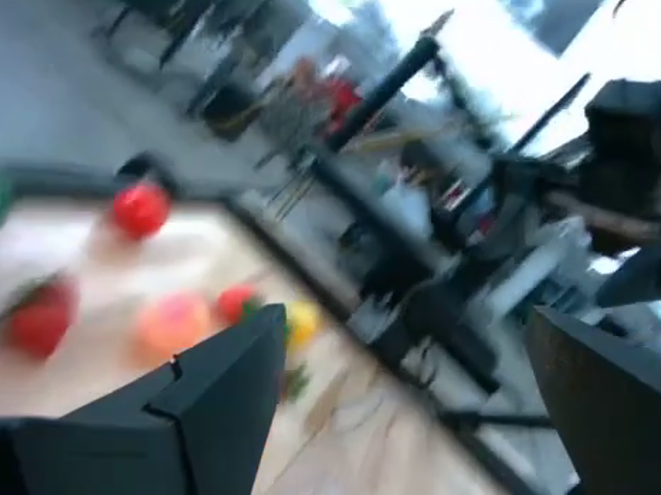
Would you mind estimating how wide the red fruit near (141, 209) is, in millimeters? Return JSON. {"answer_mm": 57}
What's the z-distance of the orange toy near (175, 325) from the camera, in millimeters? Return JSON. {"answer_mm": 361}
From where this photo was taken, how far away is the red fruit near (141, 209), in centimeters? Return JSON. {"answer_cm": 47.4}
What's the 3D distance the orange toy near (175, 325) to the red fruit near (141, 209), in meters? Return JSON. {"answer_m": 0.172}
